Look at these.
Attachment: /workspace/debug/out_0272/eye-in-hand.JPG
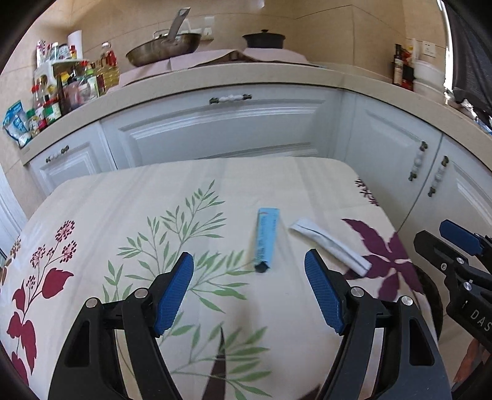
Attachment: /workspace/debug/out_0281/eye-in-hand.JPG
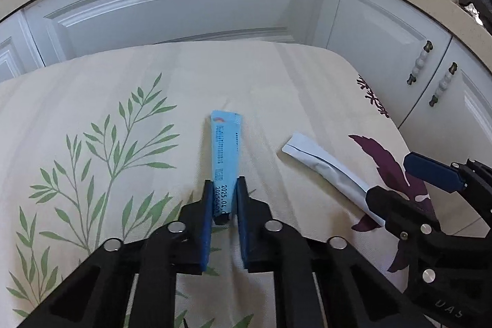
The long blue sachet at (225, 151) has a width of 17 mm.
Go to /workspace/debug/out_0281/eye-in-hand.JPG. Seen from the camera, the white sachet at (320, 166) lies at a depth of 128 mm.
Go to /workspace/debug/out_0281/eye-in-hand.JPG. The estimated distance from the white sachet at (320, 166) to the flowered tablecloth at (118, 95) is 185 mm.
